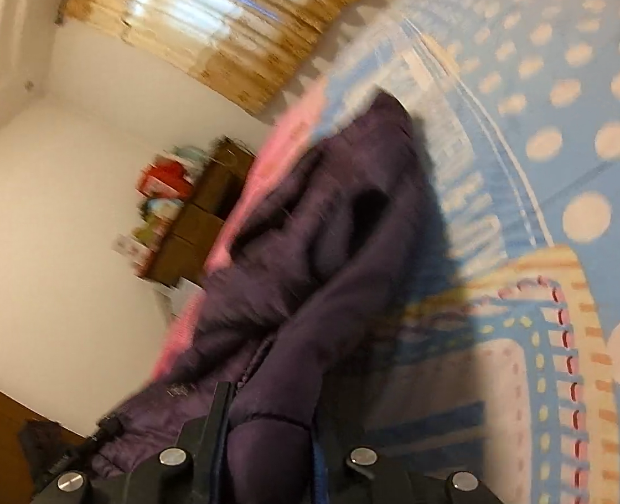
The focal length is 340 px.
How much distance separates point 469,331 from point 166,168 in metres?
2.690

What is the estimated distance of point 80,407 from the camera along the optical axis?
1.530 m

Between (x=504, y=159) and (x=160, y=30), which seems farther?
(x=160, y=30)

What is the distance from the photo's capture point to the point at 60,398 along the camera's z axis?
1473 millimetres

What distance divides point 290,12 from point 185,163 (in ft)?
4.809

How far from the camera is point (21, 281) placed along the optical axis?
161.9 centimetres

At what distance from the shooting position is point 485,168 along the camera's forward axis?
0.260 m

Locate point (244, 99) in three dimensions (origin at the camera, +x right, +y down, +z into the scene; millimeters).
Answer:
(-442, -1133, 2305)

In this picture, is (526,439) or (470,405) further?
(470,405)

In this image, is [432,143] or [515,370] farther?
[432,143]

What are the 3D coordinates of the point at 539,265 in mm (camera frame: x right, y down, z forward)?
(140, 2, 173)

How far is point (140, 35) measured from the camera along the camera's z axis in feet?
6.351

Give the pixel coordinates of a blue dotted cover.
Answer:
(592, 199)

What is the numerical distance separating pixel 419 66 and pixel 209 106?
2.320m

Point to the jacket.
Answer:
[315, 254]

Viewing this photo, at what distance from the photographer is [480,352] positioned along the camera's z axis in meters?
0.176

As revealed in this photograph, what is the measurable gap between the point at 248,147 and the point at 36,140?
73.74 inches

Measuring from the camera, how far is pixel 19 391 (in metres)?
1.317

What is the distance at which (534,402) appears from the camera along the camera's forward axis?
5.15 inches
